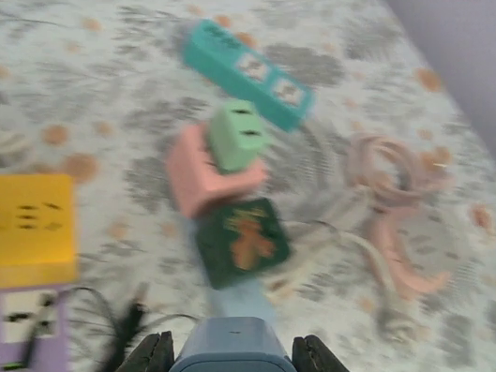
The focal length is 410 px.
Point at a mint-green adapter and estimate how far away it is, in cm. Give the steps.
Position in the image: (238, 135)
Edge pixels: (222, 104), (249, 166)
Span in pixels = sqrt((249 - 222)**2 + (166 - 104)**2) = 68 px
Actual span ~ 5.0 cm
Distance = focal length * actual span / span in pixels = 410 * 5.0 / 68 = 30.1 cm
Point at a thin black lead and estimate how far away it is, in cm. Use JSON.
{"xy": [124, 333], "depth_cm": 32.0}
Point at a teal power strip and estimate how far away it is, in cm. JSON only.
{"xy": [248, 73], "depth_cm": 45.6}
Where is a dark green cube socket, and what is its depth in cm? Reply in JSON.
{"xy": [241, 242], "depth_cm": 30.5}
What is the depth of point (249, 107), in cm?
29.9
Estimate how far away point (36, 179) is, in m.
0.26
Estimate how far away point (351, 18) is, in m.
0.64
